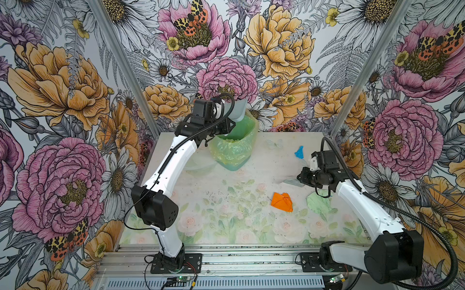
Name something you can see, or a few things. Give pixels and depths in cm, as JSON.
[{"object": "large orange crumpled paper", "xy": [283, 202], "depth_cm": 92.2}, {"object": "dark blue paper scrap", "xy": [299, 154], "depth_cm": 112.0}]
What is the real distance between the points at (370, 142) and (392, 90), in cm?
26.4
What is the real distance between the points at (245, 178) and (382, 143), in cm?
68.2
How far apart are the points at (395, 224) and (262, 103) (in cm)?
83.3
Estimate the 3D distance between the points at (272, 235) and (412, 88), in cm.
82.3
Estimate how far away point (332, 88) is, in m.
1.029
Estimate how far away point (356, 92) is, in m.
1.016
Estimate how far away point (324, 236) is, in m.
0.830
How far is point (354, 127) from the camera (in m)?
1.065
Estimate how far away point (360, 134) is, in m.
1.014
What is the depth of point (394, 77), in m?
0.793
